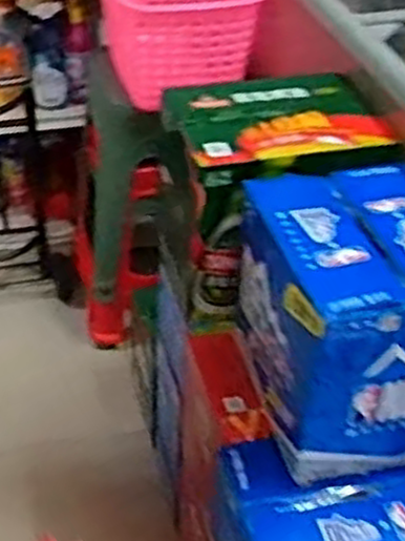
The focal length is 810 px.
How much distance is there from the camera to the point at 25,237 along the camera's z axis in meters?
2.278

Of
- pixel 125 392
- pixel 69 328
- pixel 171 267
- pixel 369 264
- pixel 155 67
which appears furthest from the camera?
pixel 69 328

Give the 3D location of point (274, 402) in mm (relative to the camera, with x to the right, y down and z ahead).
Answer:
(97, 180, 1098)

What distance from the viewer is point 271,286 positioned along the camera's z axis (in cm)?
105.7

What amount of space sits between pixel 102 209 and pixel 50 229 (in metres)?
0.326

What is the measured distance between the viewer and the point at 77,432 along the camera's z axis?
1.801m

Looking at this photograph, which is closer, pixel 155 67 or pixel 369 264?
pixel 369 264

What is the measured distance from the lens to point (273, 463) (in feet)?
3.552

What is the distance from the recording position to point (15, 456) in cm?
179.9

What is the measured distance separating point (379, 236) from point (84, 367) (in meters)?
1.022

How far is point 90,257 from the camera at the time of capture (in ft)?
7.047

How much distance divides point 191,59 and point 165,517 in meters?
0.974

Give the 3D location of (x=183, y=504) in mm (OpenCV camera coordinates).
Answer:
(-35, 433, 1466)

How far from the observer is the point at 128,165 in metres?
1.909

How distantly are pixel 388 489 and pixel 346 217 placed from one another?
1.165 ft

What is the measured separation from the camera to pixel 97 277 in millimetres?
2078

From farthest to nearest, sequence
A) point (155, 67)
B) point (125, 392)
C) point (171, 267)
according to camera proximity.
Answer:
point (125, 392) > point (155, 67) > point (171, 267)

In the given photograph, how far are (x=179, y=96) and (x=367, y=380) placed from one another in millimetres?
561

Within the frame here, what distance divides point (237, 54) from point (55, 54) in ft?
1.854

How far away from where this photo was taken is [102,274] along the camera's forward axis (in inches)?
81.30

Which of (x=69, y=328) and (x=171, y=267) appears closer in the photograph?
(x=171, y=267)

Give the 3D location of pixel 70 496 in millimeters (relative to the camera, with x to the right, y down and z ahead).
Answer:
(-298, 512, 1783)
